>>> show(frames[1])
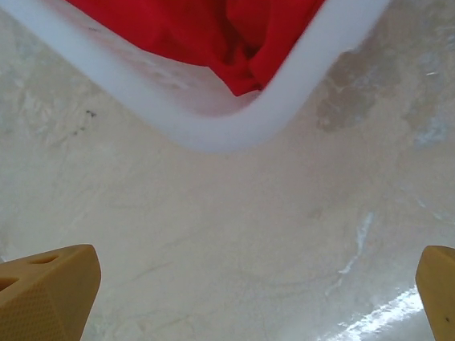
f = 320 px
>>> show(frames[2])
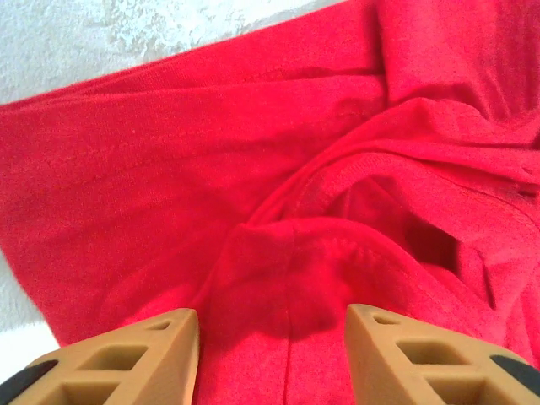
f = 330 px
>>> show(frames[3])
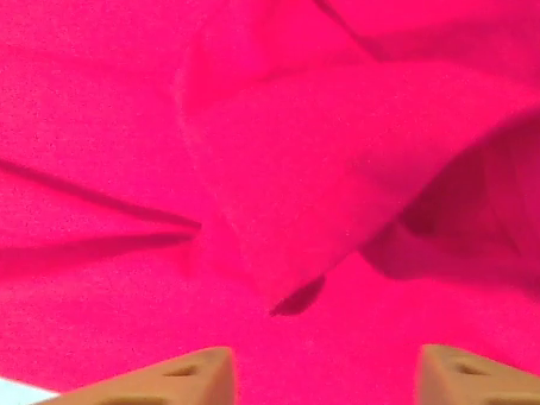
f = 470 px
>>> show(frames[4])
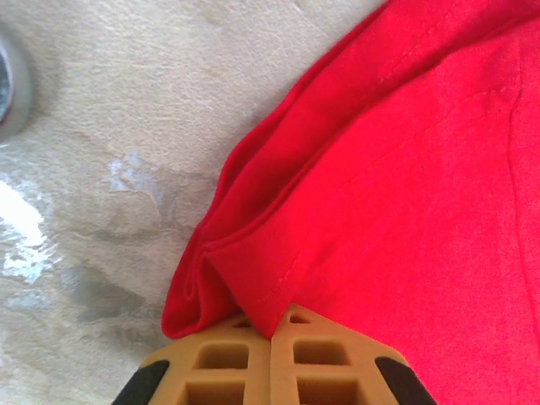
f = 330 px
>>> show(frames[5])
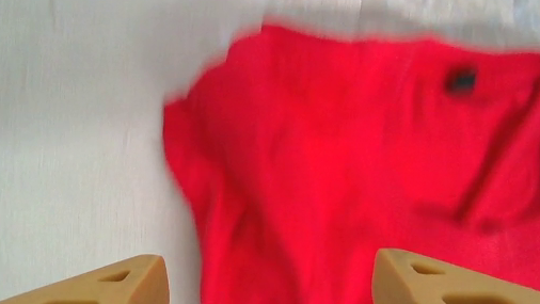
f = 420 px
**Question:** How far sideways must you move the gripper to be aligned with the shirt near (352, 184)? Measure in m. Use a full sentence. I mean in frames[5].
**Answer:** The side-to-side move that centers the gripper on the shirt near (352, 184) is 0.042 m right.

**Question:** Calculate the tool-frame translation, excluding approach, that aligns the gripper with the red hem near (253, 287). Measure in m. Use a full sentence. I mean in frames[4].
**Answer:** The in-plane displacement between the gripper axis and the red hem near (253, 287) amounts to 0.004 m left and 0.021 m up.

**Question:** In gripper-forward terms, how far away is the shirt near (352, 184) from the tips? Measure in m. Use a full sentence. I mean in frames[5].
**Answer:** Counting only the direction the gripper points, the shirt near (352, 184) is ahead of the jaw tips by 0.099 m.

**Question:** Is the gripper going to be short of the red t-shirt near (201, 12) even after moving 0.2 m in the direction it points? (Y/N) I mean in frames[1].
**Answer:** N

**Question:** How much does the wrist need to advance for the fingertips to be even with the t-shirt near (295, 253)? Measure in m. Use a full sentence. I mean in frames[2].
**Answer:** The approach depth from the fingertips to the t-shirt near (295, 253) is about 0.014 m.

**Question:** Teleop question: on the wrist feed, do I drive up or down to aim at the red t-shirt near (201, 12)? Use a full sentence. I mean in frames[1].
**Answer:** In my own camera frame, to point at the red t-shirt near (201, 12) I have to go up.

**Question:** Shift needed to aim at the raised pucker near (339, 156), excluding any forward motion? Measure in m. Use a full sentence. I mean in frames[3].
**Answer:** Aligning the claw with the raised pucker near (339, 156) in the gripper frame takes 0.003 m right and 0.025 m up.

